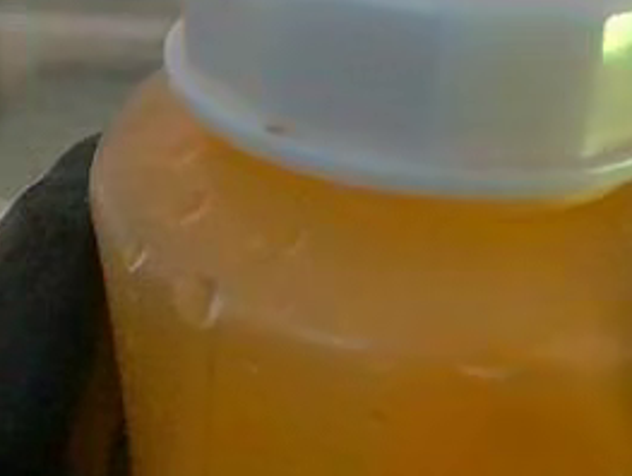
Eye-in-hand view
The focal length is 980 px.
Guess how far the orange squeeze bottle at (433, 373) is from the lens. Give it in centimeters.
It's 5.7 centimeters away.

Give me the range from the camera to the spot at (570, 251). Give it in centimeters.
It's 6.0 centimeters away.

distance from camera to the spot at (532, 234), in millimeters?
The spot at (532, 234) sits about 60 millimeters away.

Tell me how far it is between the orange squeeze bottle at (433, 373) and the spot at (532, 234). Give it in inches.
Straight line: 0.4 inches.

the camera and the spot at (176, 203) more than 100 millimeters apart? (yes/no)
no

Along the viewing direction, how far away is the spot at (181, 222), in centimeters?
Depth: 6.2 centimeters.

